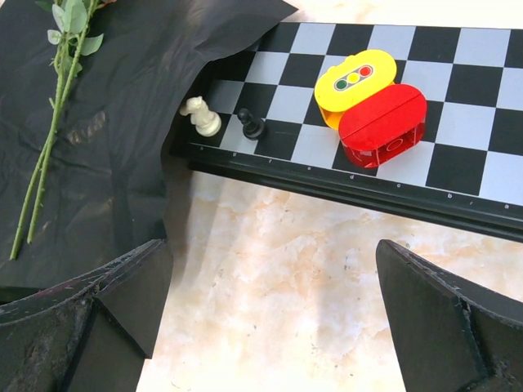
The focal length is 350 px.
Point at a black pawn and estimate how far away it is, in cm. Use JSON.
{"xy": [251, 124], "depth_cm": 30.6}
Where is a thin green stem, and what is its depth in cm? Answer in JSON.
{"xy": [48, 156], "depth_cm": 43.0}
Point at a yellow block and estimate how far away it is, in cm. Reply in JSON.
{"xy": [355, 77], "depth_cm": 26.5}
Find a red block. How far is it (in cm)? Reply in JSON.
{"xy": [384, 122], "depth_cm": 24.7}
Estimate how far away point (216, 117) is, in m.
0.325
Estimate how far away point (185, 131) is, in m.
0.340
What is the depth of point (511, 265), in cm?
25.7
